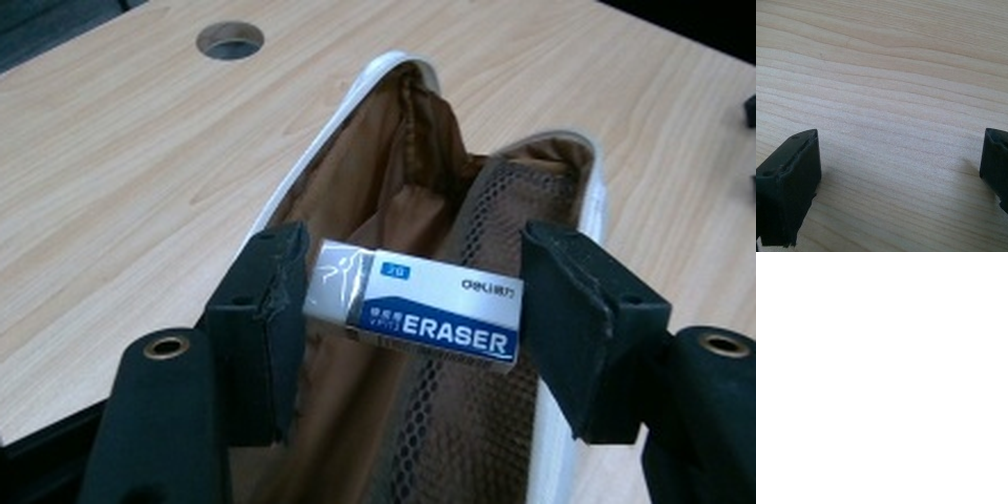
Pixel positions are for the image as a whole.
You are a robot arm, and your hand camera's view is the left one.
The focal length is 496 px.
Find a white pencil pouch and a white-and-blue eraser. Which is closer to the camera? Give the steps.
White pencil pouch: at (433, 206), depth ≈ 28.5 cm
White-and-blue eraser: at (415, 309), depth ≈ 9.6 cm
Depths: 9.6 < 28.5
Answer: white-and-blue eraser
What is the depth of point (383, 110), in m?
0.22
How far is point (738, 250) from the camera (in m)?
0.29
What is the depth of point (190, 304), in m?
0.25
